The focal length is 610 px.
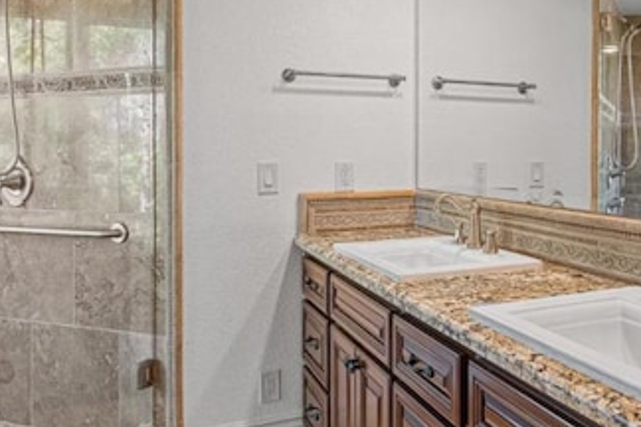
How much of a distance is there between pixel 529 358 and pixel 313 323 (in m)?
1.39

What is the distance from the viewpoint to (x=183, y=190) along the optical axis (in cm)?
236

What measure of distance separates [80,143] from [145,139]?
28 cm

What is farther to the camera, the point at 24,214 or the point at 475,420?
the point at 24,214

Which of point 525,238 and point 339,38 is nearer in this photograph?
point 525,238

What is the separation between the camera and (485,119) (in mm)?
2257

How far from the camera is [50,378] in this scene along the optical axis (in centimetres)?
257

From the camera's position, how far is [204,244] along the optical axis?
2423mm

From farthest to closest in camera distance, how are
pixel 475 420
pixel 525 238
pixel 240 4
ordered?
pixel 240 4
pixel 525 238
pixel 475 420

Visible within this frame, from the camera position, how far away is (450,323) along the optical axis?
1264 mm

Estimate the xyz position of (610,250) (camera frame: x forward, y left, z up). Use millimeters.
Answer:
(1556, -780, -100)

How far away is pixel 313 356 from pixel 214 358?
393 millimetres

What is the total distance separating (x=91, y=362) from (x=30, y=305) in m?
0.35

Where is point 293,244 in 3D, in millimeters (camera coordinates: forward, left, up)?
(2523, 95, -117)

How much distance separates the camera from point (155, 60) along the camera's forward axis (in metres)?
2.39

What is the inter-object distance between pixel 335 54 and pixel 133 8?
0.79 m

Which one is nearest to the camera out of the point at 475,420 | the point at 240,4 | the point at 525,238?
the point at 475,420

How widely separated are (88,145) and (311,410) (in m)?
1.35

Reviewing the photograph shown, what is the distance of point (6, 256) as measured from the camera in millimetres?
2659

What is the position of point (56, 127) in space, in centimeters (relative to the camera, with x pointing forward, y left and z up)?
(256, 103, 35)

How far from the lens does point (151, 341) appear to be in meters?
2.50

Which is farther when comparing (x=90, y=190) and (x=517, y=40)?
(x=90, y=190)

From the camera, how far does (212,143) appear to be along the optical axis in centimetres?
238
